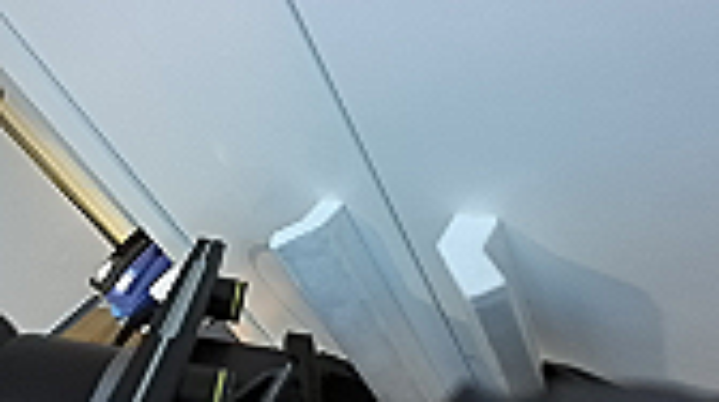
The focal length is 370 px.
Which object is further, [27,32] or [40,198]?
[40,198]

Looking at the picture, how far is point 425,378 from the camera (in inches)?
7.95

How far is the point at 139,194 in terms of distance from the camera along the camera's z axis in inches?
14.00

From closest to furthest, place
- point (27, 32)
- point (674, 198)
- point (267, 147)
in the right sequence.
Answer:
1. point (674, 198)
2. point (267, 147)
3. point (27, 32)

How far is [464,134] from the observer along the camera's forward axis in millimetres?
100

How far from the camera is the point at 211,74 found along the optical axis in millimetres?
156

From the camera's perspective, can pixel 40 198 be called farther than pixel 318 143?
Yes

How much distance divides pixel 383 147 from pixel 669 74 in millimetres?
73

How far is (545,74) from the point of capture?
0.257ft

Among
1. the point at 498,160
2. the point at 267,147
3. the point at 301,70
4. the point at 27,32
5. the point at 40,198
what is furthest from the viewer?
the point at 40,198

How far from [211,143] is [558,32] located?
16.8 centimetres

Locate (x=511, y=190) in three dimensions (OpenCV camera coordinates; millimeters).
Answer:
(44, -4, 102)

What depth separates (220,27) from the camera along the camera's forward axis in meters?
0.134

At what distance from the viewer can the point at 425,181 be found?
0.120 m

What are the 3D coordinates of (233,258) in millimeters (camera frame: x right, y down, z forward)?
(-97, 45, 311)

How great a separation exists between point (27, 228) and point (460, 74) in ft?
7.203

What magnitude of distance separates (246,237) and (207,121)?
9.8cm

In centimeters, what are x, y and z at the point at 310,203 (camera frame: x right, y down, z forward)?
(-1.8, -0.1, 17.4)

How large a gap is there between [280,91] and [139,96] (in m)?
0.128

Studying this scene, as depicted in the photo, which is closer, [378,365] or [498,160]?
[498,160]

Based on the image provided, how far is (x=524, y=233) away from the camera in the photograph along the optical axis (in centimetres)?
10.8

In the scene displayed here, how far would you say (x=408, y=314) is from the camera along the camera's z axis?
0.597 ft

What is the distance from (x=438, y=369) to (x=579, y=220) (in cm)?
13.8
